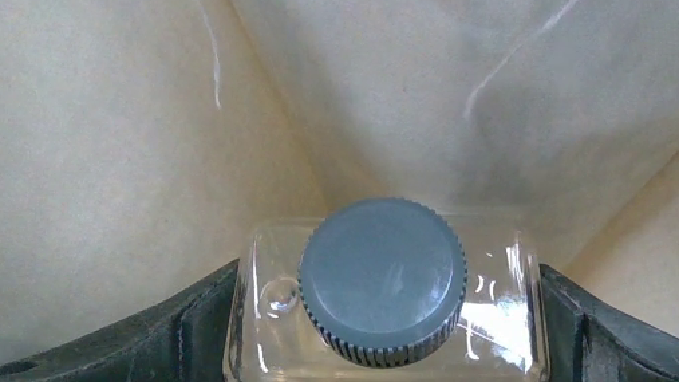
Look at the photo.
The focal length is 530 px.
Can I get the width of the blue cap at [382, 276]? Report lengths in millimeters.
33 millimeters.
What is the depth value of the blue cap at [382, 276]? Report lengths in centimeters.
10.5 centimeters.
